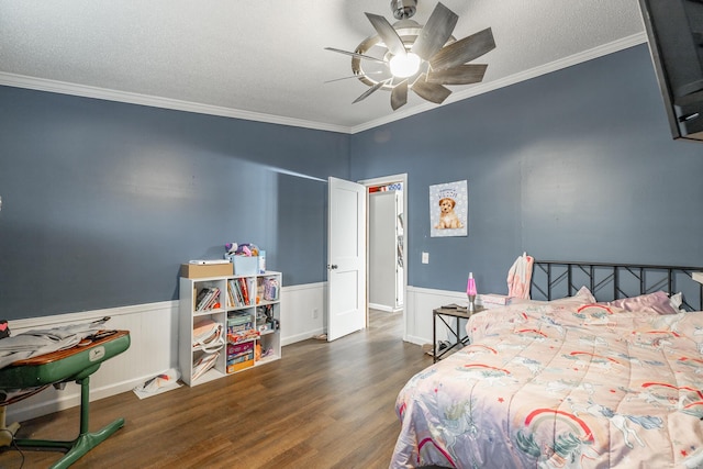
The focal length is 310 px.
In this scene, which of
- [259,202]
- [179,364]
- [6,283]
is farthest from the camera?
[259,202]

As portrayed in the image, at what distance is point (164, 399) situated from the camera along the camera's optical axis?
2.55m

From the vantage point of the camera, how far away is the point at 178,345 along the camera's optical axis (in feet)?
9.88

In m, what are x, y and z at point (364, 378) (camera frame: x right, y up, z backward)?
(0.11, -1.31, -2.86)

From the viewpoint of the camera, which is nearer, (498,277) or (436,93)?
(436,93)

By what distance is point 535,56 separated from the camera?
8.43ft

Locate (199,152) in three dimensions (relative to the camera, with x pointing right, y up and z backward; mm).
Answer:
(-1560, 845, -3225)

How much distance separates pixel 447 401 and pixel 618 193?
224cm

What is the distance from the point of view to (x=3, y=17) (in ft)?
6.23

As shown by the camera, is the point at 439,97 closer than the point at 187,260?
Yes

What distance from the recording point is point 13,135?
2.44 metres

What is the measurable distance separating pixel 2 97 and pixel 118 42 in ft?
3.68

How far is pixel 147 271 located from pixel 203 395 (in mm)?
1232

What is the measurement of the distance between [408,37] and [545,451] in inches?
83.6

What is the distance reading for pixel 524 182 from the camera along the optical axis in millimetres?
2889

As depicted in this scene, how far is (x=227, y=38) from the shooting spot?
2.22 m

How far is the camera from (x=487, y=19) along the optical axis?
207 cm

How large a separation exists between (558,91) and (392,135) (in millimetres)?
1764

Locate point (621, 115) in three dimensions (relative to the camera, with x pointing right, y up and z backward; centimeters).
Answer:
(207, 91, -241)

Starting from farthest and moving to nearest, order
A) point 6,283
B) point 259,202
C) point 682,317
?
point 259,202 → point 6,283 → point 682,317

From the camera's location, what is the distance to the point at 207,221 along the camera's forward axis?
10.6 ft

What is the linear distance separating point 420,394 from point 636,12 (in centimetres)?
273
